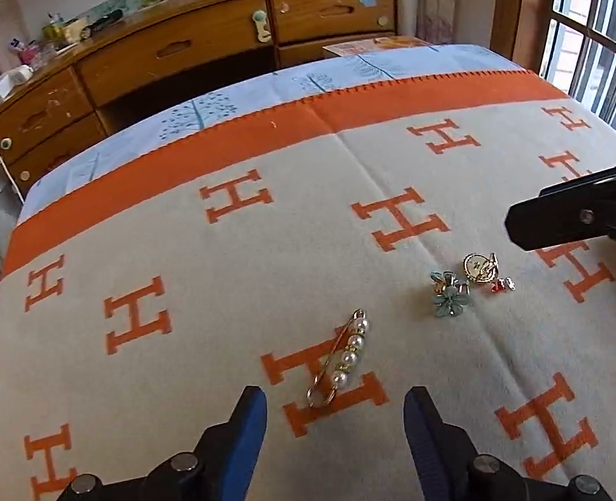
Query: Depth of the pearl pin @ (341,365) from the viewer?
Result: about 158 mm
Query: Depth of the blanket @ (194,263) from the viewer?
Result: about 214 mm
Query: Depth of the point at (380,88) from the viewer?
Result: about 334 mm
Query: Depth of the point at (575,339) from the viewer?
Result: about 147 mm
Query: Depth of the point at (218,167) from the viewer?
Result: about 275 mm
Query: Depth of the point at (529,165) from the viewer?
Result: about 239 mm
